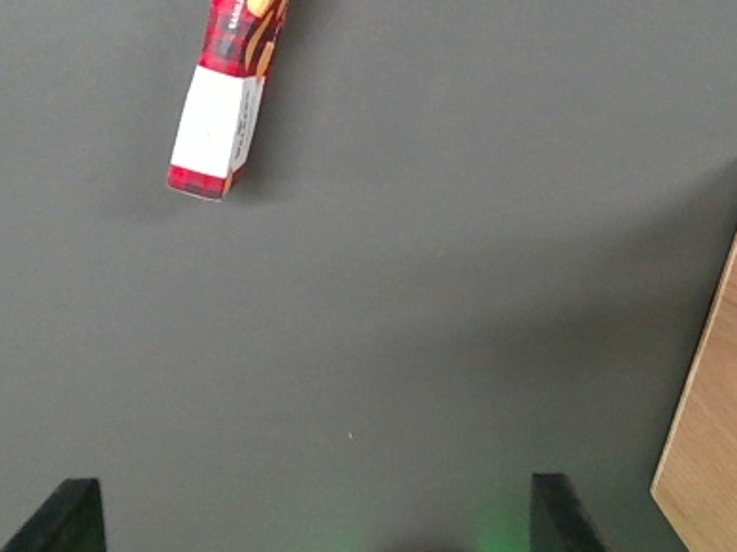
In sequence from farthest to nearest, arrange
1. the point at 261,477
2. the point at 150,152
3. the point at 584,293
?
the point at 261,477 → the point at 584,293 → the point at 150,152

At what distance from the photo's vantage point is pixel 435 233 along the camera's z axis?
647mm

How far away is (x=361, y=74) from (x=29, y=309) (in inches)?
14.27

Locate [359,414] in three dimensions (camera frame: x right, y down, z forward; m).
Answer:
(-0.008, 0.131, 0.698)

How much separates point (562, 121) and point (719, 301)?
21.8 centimetres

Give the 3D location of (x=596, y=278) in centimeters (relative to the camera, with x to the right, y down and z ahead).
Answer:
(20.6, 0.2, 66.3)

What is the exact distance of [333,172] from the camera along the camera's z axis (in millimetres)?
628

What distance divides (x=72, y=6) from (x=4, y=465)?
0.433 meters

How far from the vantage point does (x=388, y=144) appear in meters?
0.622

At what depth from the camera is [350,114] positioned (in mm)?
613

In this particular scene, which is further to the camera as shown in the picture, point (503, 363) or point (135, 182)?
point (503, 363)

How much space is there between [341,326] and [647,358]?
0.288 metres

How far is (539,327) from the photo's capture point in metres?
0.676

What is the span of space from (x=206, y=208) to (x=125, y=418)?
220 millimetres

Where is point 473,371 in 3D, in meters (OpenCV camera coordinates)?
(0.098, 0.088, 0.688)

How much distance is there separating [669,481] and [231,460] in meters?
0.412

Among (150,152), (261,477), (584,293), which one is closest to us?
(150,152)

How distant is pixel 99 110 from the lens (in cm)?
60.6

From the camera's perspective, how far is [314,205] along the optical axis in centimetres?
63.6

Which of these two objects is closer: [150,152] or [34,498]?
[150,152]

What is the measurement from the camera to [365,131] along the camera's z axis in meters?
0.618

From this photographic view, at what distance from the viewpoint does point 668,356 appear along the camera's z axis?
68.8 cm
